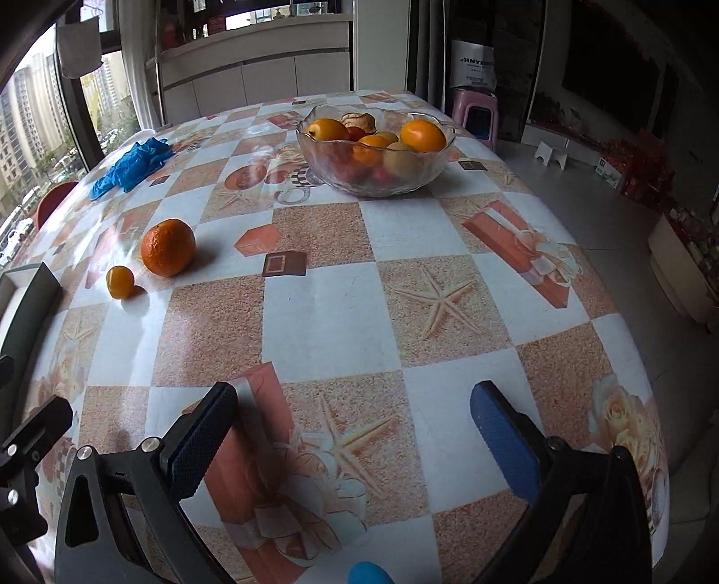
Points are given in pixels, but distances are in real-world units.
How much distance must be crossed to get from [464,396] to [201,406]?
10.8cm

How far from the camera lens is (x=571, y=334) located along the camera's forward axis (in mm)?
123

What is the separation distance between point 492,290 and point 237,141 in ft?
1.126

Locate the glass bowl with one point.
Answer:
(375, 151)

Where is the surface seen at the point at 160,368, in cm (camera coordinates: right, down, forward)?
(-10.1, 3.2, 11.6)

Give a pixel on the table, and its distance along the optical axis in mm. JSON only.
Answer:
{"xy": [324, 310], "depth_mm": 138}

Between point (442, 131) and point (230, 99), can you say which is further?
point (230, 99)

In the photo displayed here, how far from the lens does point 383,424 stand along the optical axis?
4.14 inches

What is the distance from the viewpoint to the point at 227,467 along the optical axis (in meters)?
0.092

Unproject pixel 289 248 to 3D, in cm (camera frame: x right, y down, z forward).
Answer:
(-3.9, -3.6, 16.4)

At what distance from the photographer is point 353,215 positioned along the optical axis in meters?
0.184

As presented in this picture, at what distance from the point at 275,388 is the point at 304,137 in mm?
160

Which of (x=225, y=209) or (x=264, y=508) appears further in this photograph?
(x=225, y=209)

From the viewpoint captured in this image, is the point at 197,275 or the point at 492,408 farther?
the point at 197,275

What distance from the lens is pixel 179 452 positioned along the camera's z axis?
61mm

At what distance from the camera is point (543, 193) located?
1.281m

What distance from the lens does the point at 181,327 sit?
0.131 metres

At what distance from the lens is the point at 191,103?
101.8cm

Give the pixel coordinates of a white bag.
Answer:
[472, 68]

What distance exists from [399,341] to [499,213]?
0.456 feet
